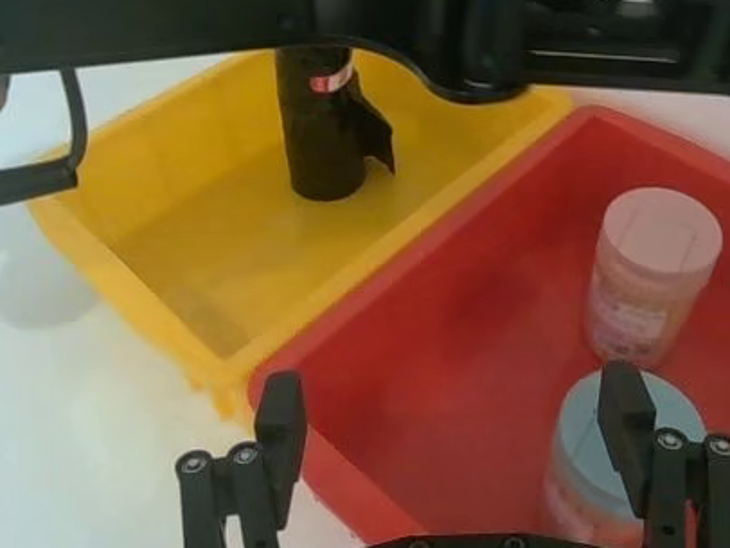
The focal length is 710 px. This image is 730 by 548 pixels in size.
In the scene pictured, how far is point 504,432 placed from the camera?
1.079ft

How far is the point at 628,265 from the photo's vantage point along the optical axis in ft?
0.94

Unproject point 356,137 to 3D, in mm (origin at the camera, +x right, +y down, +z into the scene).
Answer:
(-4, -79, 404)

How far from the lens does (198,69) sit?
1.637 feet

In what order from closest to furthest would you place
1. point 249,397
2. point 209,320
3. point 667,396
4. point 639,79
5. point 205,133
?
point 639,79 < point 667,396 < point 249,397 < point 209,320 < point 205,133

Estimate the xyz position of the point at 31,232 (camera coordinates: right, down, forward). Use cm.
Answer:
(-19.6, -2.5, 43.1)

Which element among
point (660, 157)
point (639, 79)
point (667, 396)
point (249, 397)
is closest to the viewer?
point (639, 79)

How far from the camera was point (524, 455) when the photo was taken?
32.1cm

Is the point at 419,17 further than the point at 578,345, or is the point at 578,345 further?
the point at 578,345

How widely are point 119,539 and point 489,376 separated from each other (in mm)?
181

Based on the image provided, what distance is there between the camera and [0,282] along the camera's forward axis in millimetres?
409

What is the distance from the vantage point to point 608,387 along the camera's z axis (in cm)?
15.6

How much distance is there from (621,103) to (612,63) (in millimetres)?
289

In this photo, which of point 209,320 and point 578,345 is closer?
point 578,345

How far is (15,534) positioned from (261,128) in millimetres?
254

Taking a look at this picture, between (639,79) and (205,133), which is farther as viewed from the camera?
(205,133)

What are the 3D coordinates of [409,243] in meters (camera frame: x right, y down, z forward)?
(0.020, -0.014, 0.314)

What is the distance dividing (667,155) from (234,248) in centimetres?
24.1

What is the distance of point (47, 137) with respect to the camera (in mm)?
489

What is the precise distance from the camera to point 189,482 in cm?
13.2

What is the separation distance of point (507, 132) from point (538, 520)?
0.22 meters

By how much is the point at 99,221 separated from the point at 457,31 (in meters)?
0.33

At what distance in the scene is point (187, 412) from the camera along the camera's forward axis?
1.146 feet
